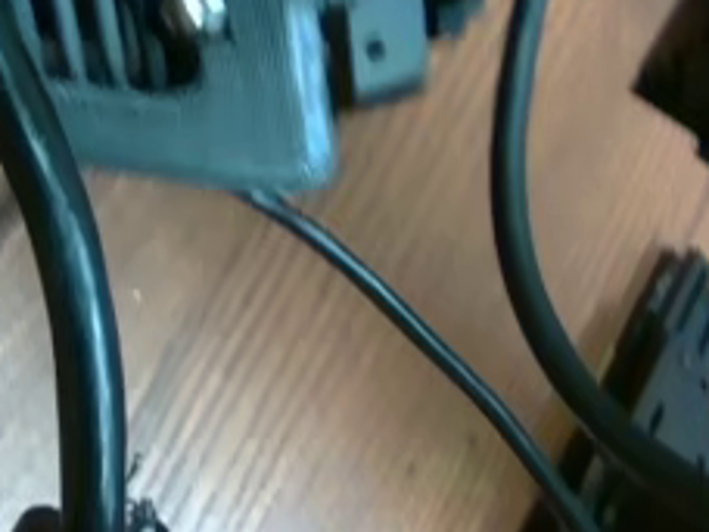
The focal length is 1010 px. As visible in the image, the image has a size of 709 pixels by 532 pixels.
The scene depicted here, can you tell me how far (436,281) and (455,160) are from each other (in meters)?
0.056

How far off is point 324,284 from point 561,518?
0.164 m

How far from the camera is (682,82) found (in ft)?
0.673

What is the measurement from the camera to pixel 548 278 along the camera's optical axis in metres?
0.515

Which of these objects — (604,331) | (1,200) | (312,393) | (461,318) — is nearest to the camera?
(1,200)

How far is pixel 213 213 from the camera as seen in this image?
387 millimetres

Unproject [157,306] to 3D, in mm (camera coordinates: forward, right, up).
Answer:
(370, -73, -15)

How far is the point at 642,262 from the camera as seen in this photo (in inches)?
22.20

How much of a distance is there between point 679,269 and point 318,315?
0.743 feet

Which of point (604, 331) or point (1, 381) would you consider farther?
point (604, 331)

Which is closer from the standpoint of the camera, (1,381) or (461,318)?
(1,381)

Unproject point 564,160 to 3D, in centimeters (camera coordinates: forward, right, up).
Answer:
(52.5, 9.7, 5.2)

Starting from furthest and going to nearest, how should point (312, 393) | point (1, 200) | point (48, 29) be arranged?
point (312, 393)
point (1, 200)
point (48, 29)

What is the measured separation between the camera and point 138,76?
118 mm

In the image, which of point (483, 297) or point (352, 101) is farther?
point (483, 297)

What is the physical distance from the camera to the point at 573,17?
532 mm

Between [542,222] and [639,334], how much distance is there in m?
0.080

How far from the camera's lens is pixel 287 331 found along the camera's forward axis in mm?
411

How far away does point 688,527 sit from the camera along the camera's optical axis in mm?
457

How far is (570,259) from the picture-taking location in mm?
527

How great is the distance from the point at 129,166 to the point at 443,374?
36.2cm

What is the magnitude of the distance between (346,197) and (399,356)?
0.073m

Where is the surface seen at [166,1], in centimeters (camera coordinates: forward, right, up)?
(11.3, -2.1, 3.0)
